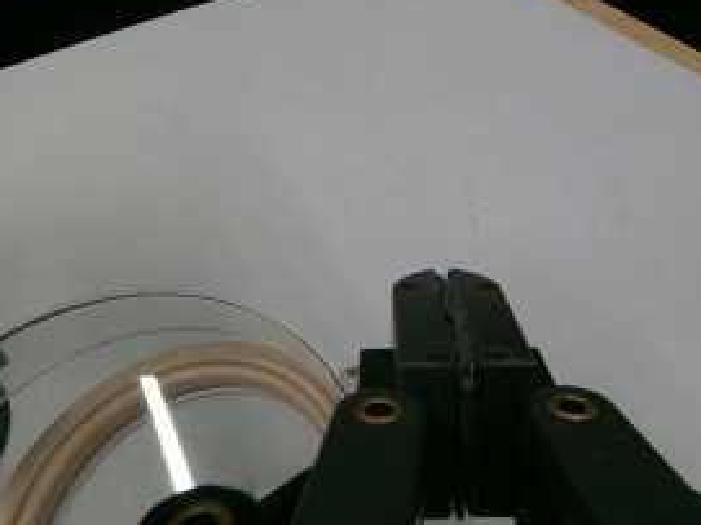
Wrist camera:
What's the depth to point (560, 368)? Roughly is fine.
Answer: 22 cm
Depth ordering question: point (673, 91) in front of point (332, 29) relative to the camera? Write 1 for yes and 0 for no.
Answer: 1
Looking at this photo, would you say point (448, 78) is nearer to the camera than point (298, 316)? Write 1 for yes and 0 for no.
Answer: 0
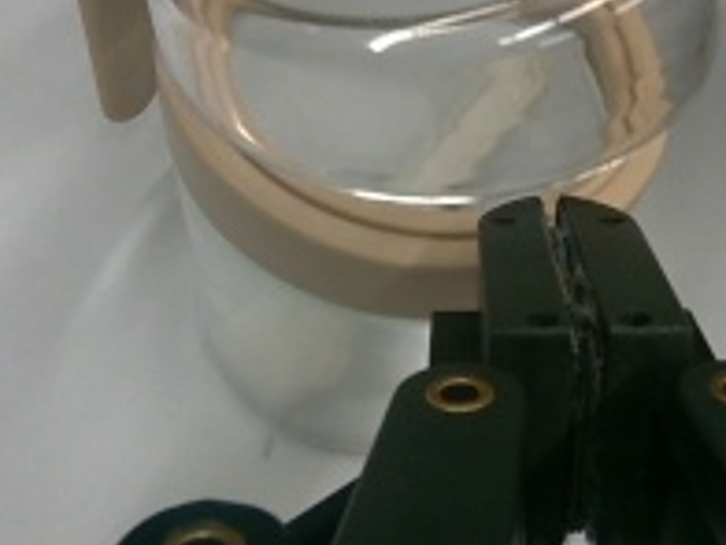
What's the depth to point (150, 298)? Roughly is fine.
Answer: 20 cm
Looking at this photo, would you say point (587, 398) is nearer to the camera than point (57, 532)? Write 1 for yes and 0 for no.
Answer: 1
